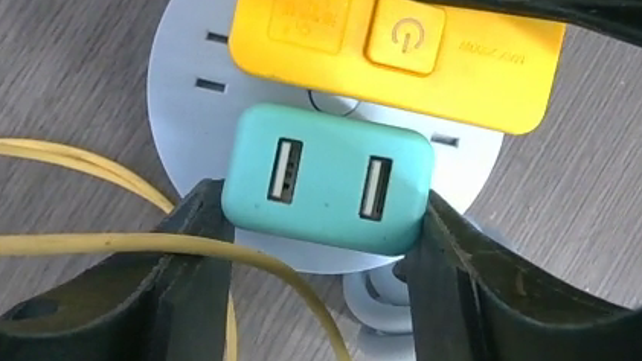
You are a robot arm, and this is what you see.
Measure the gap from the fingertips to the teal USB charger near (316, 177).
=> 3.3 cm in a straight line.
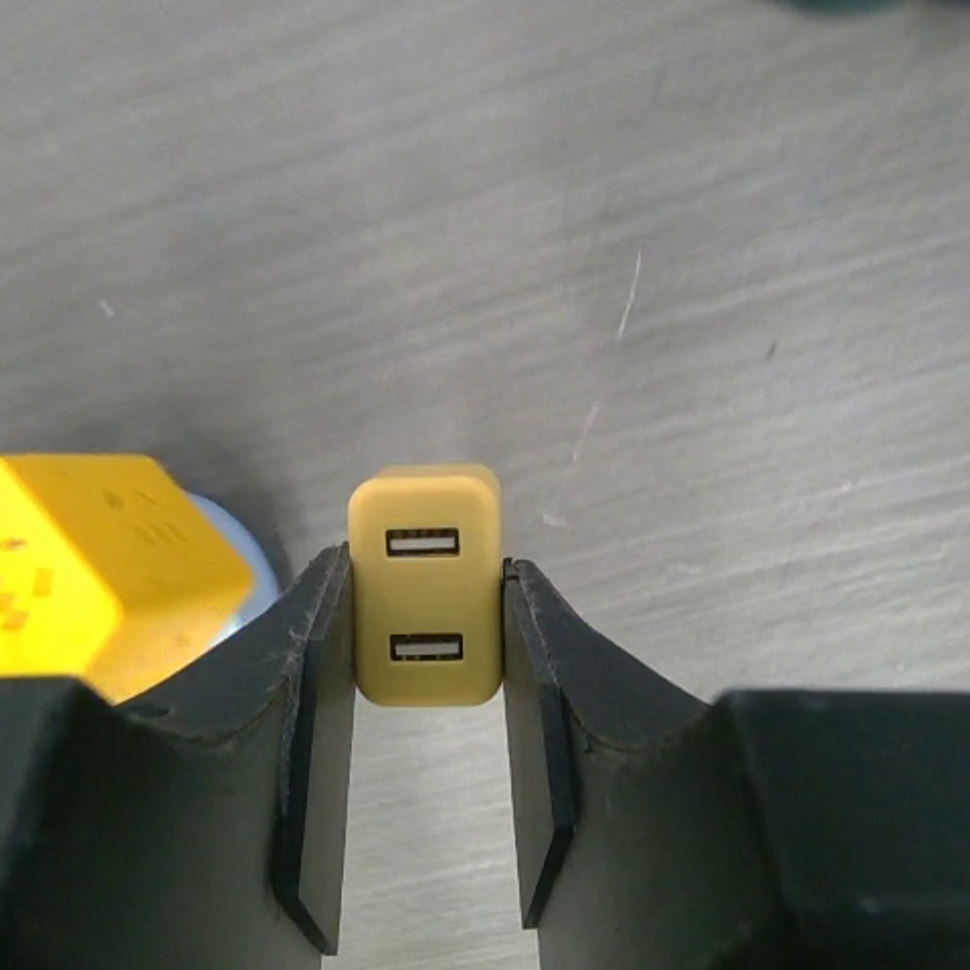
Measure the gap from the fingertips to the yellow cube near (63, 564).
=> 9.8 cm in a straight line.
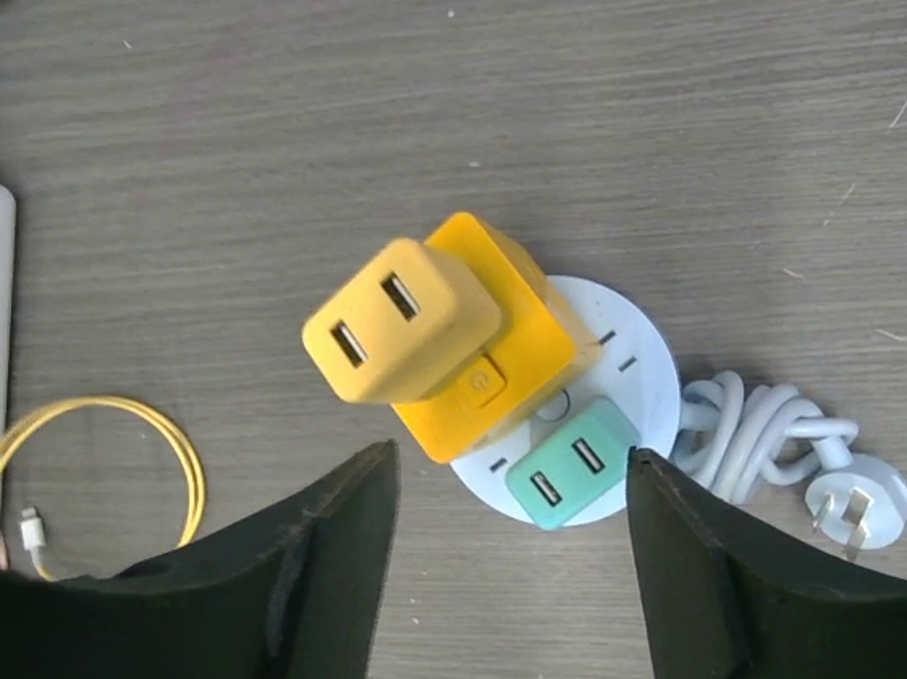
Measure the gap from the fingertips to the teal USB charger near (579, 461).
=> 5.9 cm in a straight line.
